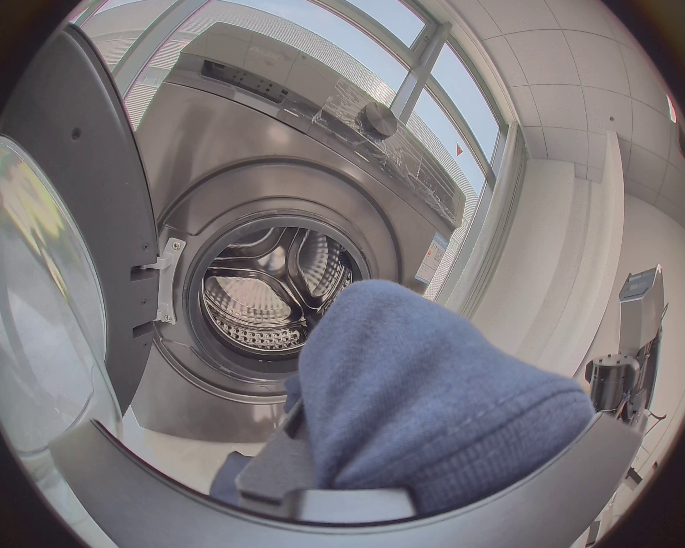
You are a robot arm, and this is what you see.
The 3D distance between the drum @ (x=272, y=293) and the point at (x=188, y=166) comes to 46 cm.
The range offset of the drum @ (x=272, y=293) beyond the point at (x=179, y=191) is 40 cm.
The real-world distance between the point at (x=179, y=191) and the point at (x=268, y=221) is approximately 12 cm.
